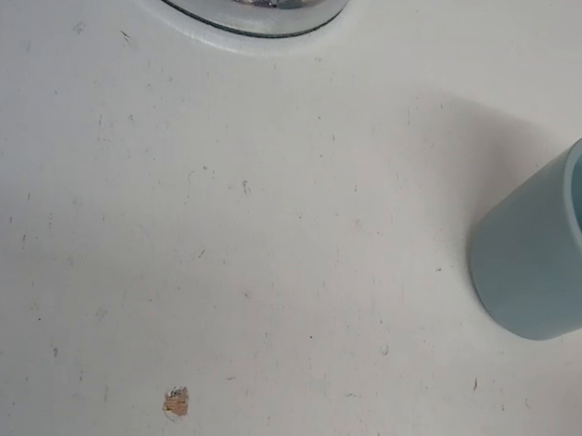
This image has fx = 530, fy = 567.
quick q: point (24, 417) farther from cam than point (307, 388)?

no

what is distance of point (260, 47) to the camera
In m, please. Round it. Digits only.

0.30

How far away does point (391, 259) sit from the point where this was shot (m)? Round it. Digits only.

0.27

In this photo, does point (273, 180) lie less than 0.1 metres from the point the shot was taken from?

no

